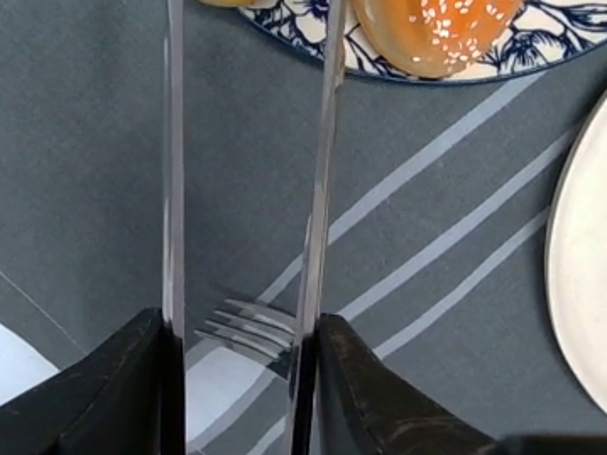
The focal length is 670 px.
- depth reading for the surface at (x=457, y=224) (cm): 25.7
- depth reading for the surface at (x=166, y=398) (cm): 13.8
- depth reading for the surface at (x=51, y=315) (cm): 26.2
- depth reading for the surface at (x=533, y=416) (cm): 28.8
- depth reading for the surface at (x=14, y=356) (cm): 27.1
